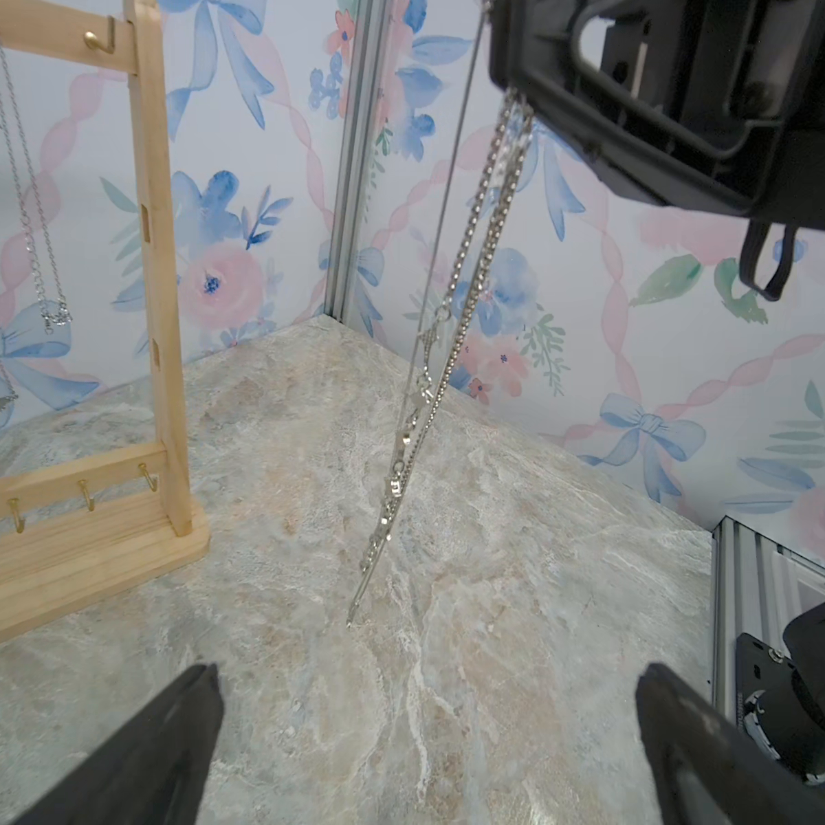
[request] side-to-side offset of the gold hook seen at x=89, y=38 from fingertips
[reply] left by 0.170m
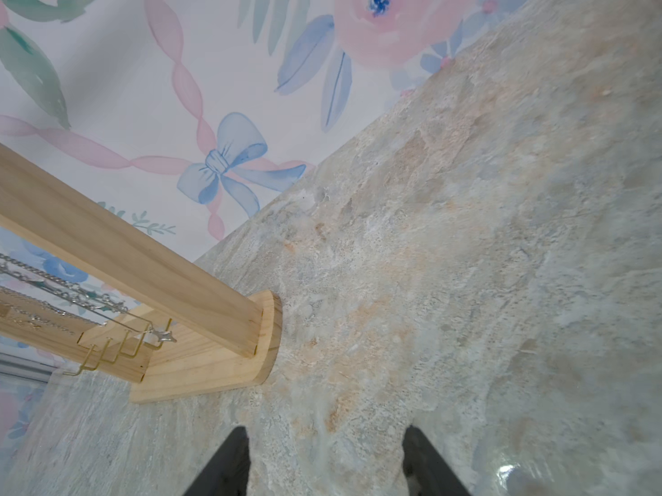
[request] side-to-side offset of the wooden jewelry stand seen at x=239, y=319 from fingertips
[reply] left by 0.083m
